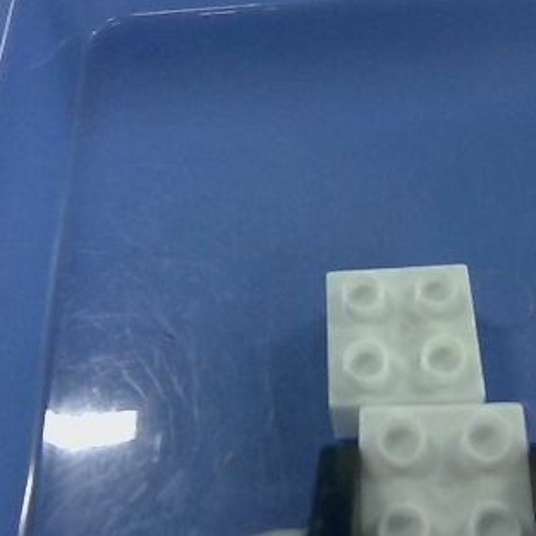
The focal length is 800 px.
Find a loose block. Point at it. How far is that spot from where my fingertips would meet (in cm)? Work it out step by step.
Where the fingertips would meet: at (443, 495), depth ≈ 16.0 cm
Loose block: at (402, 335), depth ≈ 17.1 cm
Ahead = object depth − fingertip depth = 17.1 − 16.0 = 1.1 cm
Right of the fingertips ≈ -0.8 cm
Down from the fingertips ≈ -3.0 cm
Total distance = √(ahead² + right² + down²) = √(1.1² + (-0.8)² + (-3.0)²) = 3.3 cm
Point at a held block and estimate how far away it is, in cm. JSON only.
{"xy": [447, 502], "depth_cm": 14.5}
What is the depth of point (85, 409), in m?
0.182
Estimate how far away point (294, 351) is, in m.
0.190
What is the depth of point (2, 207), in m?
0.192
